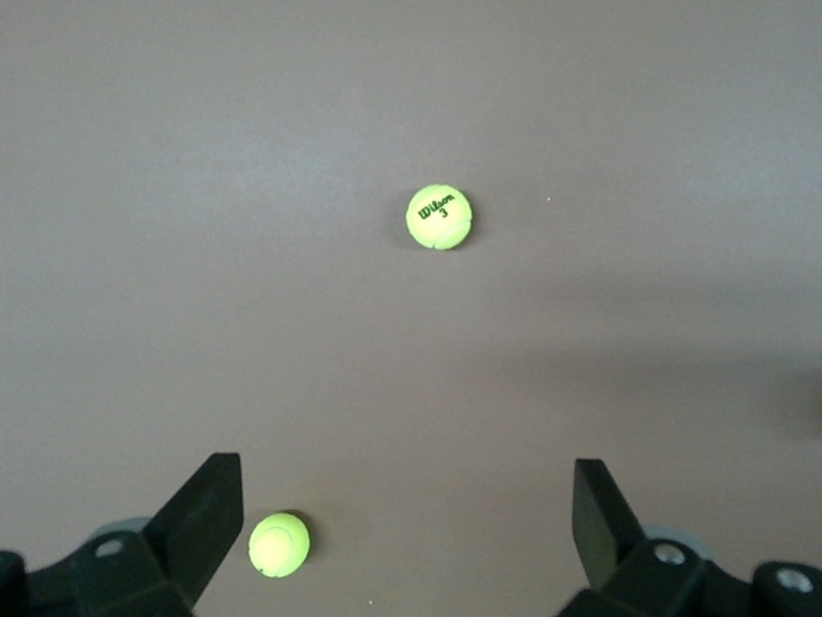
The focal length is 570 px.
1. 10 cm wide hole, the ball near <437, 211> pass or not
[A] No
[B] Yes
B
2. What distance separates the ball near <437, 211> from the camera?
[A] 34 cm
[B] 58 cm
B
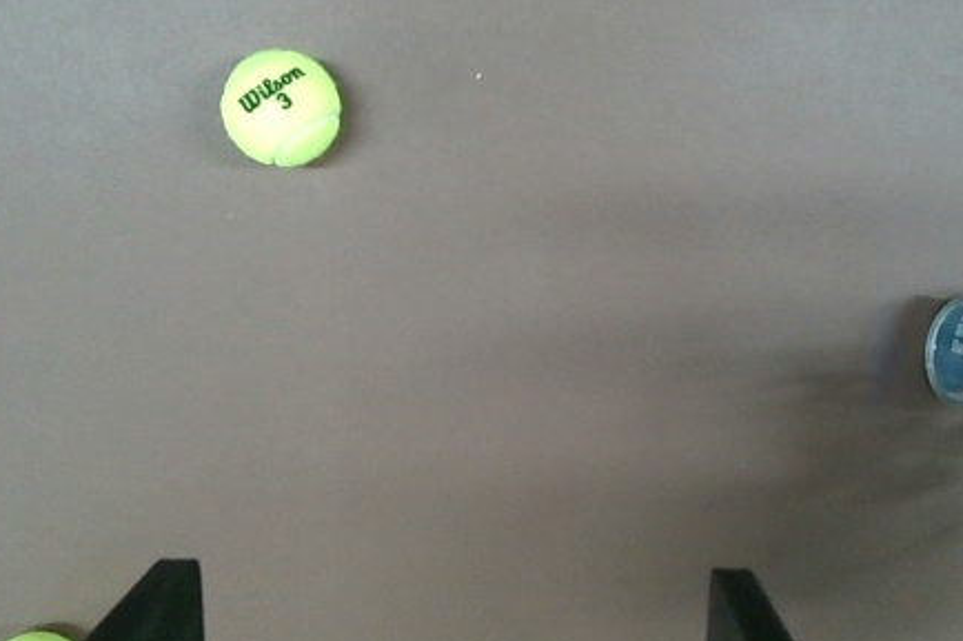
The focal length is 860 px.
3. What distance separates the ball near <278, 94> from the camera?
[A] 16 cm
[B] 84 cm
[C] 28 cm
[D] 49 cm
D
